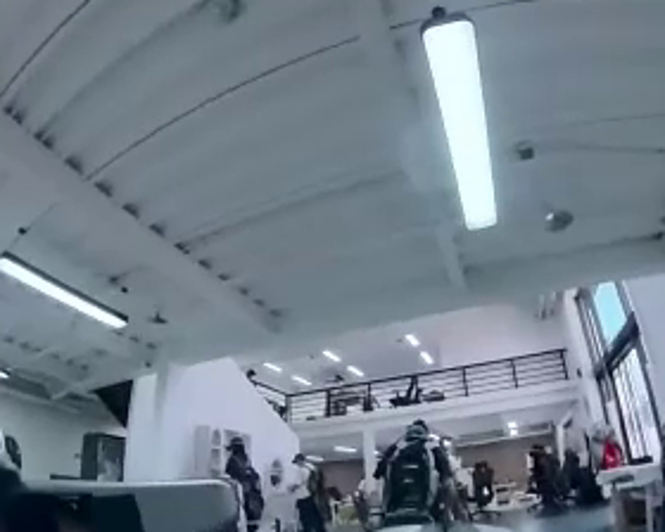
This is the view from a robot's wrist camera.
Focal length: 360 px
**Which is at a greater distance from the camera, the point at (454, 48) or the point at (307, 70)?**
point at (307, 70)

**Tell me the distance from the viewpoint to the point at (561, 55). (Unit: m) Round it. Number only.**
1.4

**Report the depth value at the point at (302, 217). (Unit: m) Round it. Number only.**
2.4

